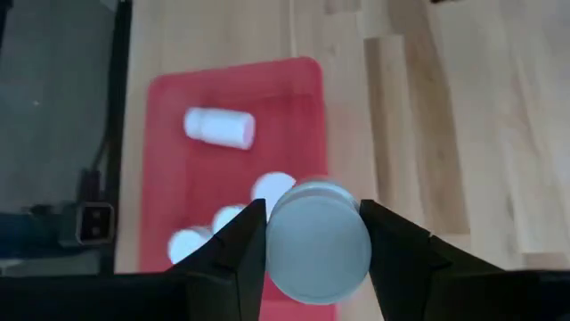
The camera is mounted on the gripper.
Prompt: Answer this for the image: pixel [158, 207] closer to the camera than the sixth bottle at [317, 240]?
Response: No.

